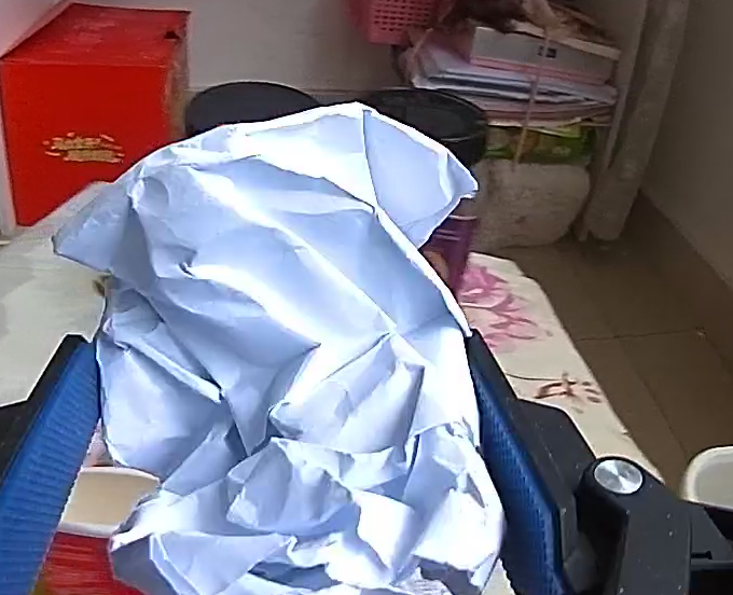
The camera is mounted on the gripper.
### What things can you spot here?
Crumpled paper, gripper jaws, red box, floral cloth, stacked papers, pink basket

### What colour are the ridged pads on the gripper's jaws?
Blue

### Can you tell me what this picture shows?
A gripper's two jaws are on either side of a big crumpled sheet of paper, above a flower-patterned surface with household items behind it.

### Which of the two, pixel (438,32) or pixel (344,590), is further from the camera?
Pixel (438,32).

